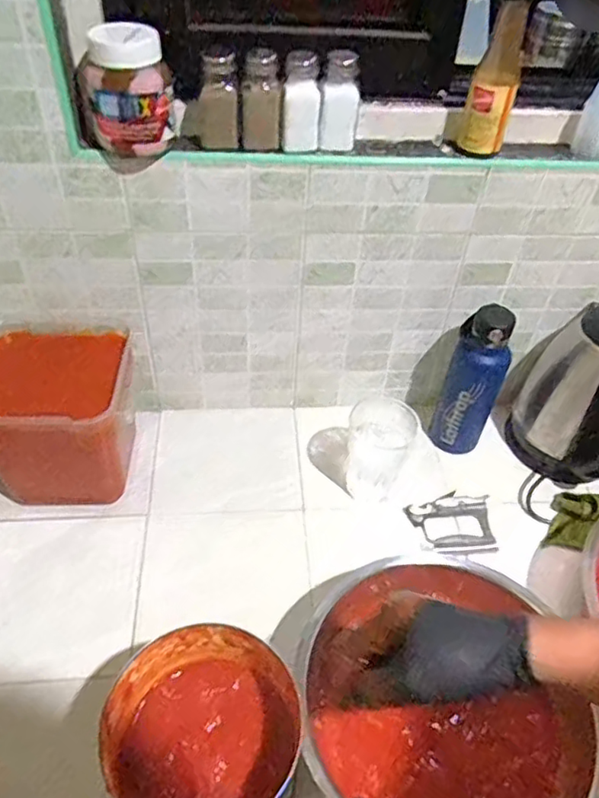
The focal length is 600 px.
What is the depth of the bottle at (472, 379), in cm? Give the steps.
Edge pixels: (499, 304), (451, 454)
Real span ≈ 20.9 cm
Span in pixels = sqrt((499 - 451)^2 + (454 - 304)^2) = 157 px
Distance from the camera = focal length * real span / span in pixels = 600 * 20.9 / 157 = 79.9 cm
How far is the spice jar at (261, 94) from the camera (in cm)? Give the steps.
Edge pixels: (261, 47), (261, 152)
Real span ≈ 10.9 cm
Span in pixels = 152 - 47 = 105 px
Distance from the camera = focal length * real span / span in pixels = 600 * 10.9 / 105 = 62.3 cm
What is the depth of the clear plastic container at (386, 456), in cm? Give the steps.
Edge pixels: (382, 397), (382, 501)
Real span ≈ 13.8 cm
Span in pixels = 501 - 397 = 104 px
Distance from the camera = focal length * real span / span in pixels = 600 * 13.8 / 104 = 79.6 cm
